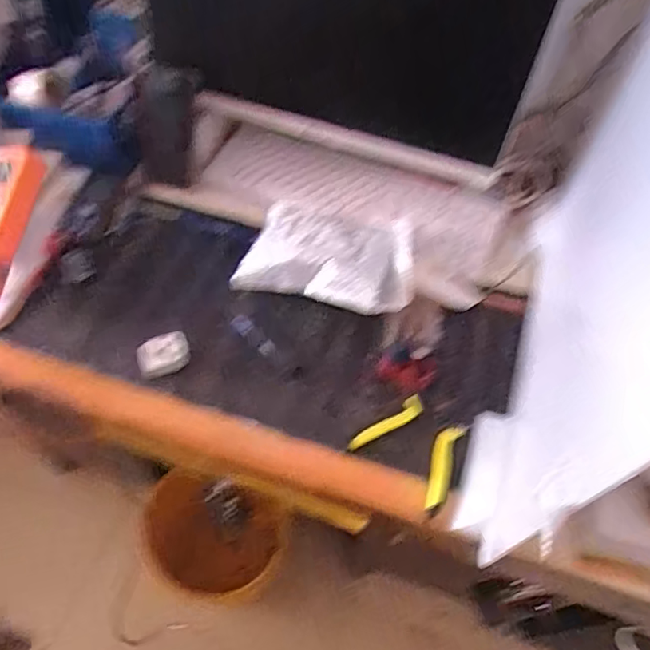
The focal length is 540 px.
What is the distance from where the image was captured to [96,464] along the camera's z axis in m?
1.31

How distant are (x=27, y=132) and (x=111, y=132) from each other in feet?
0.37

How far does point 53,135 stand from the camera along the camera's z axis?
77.8 centimetres

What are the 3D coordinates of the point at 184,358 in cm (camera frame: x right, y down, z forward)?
(-16.6, 4.0, 64.3)

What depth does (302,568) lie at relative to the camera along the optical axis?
120.3 centimetres

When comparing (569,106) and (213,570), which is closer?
(569,106)

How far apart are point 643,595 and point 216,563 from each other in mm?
870

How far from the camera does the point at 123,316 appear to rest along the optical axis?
69.6cm

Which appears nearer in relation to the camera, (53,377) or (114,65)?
(53,377)

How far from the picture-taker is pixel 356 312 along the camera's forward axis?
2.215 feet

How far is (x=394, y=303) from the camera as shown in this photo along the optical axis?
66.8 cm

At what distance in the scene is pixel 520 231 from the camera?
2.573 ft

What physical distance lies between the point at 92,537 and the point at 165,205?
0.89 meters

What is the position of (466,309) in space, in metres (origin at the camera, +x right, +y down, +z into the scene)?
(0.185, -0.020, 0.705)

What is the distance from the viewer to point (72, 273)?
72.5 cm

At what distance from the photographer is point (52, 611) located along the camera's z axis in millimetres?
1225

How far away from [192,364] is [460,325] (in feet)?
1.10

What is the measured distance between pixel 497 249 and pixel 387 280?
0.19m

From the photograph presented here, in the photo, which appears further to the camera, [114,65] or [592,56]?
[114,65]

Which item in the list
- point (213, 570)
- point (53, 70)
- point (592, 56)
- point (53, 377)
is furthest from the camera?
point (213, 570)

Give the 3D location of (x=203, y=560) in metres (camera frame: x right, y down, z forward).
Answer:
(-0.261, 0.505, 1.162)

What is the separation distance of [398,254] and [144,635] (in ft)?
3.22

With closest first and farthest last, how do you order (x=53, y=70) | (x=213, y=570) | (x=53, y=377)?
(x=53, y=377) < (x=53, y=70) < (x=213, y=570)
